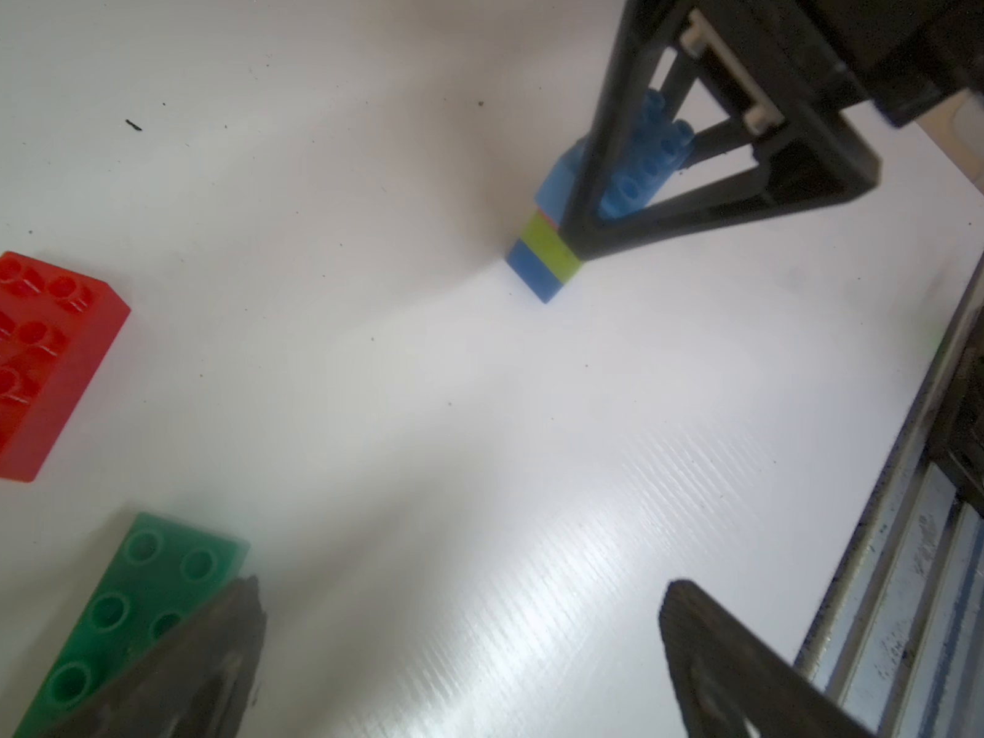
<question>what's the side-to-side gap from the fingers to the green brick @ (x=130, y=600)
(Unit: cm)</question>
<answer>Left: 9.3 cm.</answer>
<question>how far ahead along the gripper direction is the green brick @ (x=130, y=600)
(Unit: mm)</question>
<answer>13 mm.</answer>
